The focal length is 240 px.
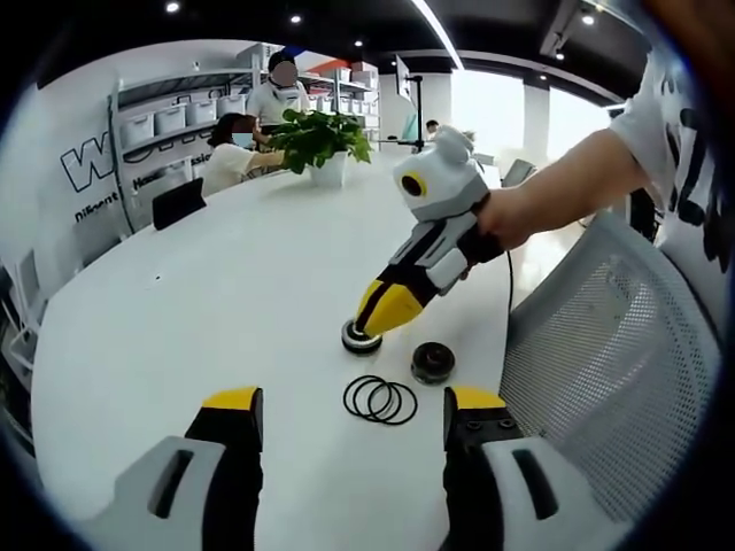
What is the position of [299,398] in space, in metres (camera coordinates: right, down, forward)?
(-0.060, 0.111, 0.202)

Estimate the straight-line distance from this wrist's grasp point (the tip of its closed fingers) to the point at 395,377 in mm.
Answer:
115

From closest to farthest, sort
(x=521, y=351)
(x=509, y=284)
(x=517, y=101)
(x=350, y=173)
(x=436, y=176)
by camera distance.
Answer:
1. (x=436, y=176)
2. (x=521, y=351)
3. (x=509, y=284)
4. (x=350, y=173)
5. (x=517, y=101)

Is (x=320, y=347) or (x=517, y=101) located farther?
(x=517, y=101)

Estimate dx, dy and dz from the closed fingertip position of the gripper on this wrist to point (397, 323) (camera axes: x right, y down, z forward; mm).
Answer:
(24, -23, 78)

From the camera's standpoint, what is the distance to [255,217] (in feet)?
1.985

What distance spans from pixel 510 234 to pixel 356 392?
214mm

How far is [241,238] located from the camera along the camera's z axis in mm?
496

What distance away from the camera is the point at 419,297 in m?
0.190

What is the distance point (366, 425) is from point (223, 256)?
16.36 inches

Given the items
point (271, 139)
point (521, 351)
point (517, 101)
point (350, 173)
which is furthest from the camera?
point (517, 101)

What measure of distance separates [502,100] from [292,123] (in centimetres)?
490.1

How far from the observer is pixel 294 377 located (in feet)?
0.725

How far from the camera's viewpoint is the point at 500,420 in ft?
0.231

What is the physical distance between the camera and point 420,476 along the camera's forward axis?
0.139m

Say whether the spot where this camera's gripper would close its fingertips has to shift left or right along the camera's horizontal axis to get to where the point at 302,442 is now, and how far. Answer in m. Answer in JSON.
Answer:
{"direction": "left", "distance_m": 0.055}

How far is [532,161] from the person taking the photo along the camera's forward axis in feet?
11.549

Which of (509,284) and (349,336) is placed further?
(509,284)

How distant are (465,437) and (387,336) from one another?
200 millimetres

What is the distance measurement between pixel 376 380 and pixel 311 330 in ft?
0.325

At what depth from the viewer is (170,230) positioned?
1.975 ft

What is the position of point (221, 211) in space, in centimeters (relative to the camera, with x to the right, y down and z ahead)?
(-47.8, -22.7, 69.0)

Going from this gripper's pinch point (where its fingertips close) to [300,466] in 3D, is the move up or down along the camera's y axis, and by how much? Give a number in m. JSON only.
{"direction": "down", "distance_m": 0.092}

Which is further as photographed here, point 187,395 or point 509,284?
point 509,284

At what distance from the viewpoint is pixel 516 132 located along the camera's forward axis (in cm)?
341.5

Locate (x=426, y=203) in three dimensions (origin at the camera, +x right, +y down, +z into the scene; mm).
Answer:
(59, -71, 215)

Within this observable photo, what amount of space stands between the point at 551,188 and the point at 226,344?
0.411 metres
